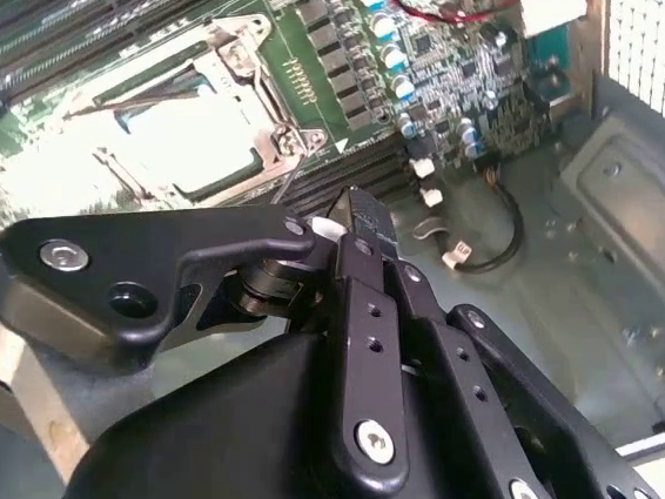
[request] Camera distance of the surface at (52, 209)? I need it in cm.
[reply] 22.0 cm
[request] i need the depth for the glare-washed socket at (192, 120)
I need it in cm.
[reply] 19.2 cm
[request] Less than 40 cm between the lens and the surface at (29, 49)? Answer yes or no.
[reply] yes
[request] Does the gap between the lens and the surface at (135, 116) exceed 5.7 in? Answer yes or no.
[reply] yes
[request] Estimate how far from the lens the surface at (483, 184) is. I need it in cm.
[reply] 24.1 cm
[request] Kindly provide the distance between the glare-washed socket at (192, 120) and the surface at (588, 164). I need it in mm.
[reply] 162 mm
